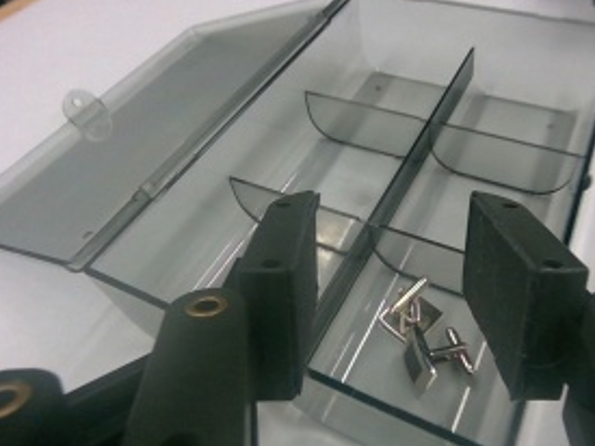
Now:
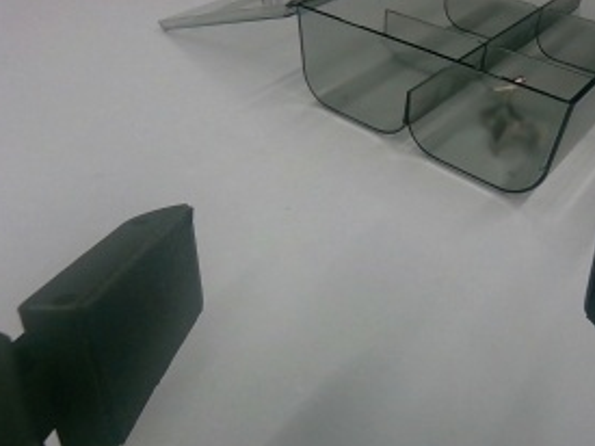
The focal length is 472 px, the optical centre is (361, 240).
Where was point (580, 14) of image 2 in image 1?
[475, 85]
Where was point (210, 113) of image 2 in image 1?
hidden
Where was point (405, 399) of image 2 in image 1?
out of view
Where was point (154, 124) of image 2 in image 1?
out of view
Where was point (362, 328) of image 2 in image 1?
out of view
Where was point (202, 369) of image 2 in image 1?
out of view
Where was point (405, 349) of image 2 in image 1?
out of view
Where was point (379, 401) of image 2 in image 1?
out of view
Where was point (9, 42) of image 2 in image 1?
out of view
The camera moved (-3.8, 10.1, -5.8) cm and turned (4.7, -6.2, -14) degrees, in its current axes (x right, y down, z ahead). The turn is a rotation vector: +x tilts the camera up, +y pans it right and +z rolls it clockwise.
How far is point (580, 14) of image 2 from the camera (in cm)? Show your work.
Match in image 1: (475, 85)
Lens distortion: small
Corrected for the turn = (475, 85) rotated by (-4.7, 6.2, 14) degrees = (558, 160)
Shift in y = 160 − 14 = 146 px
Pixels from centre = 160 − 240 = -80 px
Depth = (focal length × move down − pixels from centre × move ahead) / shift = (472 × 10.1 − (-80) × (-5.8)) / 146 = (4767.2 − 464) / 146 = 4303.2 / 146 = 29.5 cm
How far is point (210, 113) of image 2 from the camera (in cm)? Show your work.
Match in image 1: hidden, so can't triangulate
Depth by eye ≈ 22.2 cm
